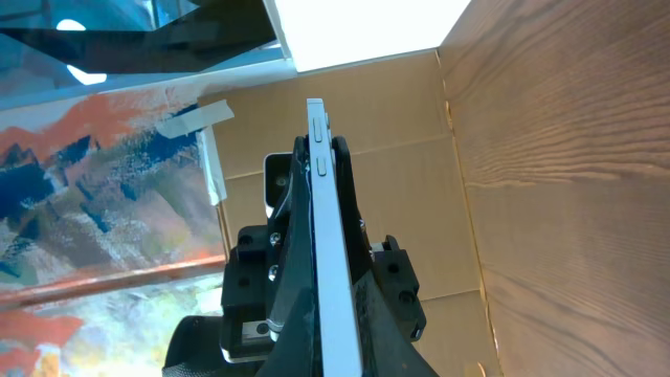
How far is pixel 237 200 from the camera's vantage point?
822mm

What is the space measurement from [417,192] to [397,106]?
217mm

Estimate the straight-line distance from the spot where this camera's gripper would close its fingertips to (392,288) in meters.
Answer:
0.088

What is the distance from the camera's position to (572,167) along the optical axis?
0.435m

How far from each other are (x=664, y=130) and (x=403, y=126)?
55.3cm

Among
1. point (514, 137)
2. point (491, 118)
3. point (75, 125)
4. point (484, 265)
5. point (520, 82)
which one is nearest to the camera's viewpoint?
point (520, 82)

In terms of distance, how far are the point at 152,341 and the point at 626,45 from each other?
1.011m

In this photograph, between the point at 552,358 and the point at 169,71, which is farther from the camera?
the point at 169,71

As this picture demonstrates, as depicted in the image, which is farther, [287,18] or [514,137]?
[287,18]

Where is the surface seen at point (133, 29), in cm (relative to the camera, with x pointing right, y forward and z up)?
(-47.8, 81.1, 37.9)

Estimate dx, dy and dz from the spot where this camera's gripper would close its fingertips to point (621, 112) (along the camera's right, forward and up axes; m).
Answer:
(0.301, 0.254, 0.112)

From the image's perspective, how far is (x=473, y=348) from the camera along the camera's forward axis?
812mm

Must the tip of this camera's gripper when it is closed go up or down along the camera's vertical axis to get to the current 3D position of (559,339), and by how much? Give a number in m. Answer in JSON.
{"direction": "down", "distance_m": 0.210}

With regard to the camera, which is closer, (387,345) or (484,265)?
(387,345)

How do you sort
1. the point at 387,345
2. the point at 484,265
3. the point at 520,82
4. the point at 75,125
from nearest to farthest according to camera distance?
the point at 387,345
the point at 520,82
the point at 484,265
the point at 75,125

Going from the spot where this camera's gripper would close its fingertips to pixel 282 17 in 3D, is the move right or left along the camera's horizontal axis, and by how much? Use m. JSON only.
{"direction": "left", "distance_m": 0.092}

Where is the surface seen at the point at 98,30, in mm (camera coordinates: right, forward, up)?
(-563, 812, 377)

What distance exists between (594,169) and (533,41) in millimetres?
196

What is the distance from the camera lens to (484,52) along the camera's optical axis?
60.8 cm

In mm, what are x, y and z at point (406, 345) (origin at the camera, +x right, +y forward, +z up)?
(14, 61, -29)

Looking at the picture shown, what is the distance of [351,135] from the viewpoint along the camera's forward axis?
2.748 ft

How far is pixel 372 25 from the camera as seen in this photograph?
701mm

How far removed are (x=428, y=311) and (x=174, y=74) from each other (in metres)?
0.839

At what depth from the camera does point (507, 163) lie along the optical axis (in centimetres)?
60.0

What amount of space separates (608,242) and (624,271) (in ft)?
0.114

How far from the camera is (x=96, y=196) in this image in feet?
2.732

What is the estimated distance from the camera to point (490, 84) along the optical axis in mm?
607
